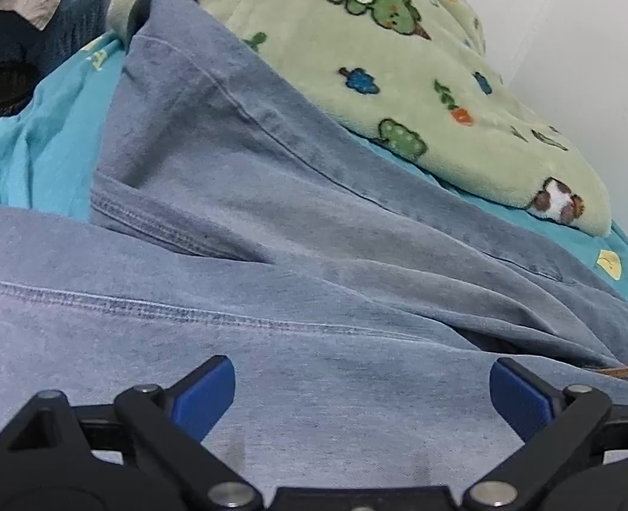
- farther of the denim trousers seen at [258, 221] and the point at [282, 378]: denim trousers seen at [258, 221]
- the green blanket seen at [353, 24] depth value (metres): 0.589
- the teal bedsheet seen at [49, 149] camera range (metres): 0.347
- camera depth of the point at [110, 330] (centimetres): 22.5
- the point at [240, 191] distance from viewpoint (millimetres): 347
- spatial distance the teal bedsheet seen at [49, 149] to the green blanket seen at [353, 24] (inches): 17.8
